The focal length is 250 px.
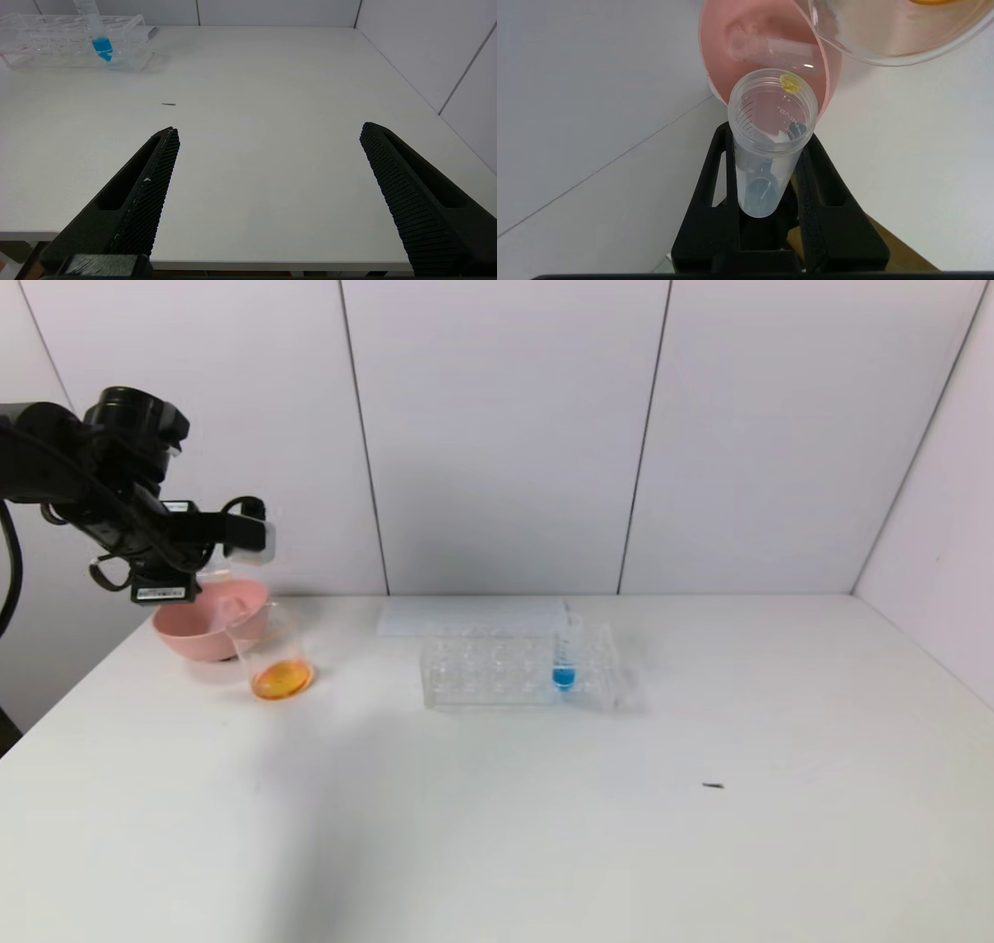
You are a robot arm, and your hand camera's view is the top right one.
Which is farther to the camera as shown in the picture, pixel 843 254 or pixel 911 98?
pixel 911 98

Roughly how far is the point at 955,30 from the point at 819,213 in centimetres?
19.3

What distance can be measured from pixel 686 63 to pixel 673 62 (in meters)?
0.025

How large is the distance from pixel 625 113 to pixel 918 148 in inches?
13.40

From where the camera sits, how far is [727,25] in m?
0.264

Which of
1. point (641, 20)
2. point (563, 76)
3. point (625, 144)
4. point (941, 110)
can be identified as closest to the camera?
point (941, 110)

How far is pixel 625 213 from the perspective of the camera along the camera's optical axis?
0.431 m

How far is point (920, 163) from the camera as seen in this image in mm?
255

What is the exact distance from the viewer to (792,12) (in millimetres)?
240

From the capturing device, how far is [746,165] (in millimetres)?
115

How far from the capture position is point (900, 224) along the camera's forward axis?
32.2 cm

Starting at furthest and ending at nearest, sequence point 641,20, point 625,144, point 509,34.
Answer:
point 625,144
point 641,20
point 509,34

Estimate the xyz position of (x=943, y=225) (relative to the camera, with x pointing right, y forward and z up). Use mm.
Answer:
(226, 279, -98)

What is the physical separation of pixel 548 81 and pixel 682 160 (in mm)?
290

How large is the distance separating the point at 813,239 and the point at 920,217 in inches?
11.65

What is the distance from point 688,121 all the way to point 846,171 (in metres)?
0.270

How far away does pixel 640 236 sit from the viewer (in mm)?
511

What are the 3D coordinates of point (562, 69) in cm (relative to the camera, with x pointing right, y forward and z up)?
(-17.1, 23.5, 6.5)

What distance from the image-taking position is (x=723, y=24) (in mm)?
260

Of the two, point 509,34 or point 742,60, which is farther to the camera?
point 742,60

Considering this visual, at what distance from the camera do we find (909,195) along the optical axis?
28.8 cm

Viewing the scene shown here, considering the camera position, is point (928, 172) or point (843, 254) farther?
point (928, 172)

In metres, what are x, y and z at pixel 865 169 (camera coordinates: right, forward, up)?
(0.153, 0.311, -0.039)
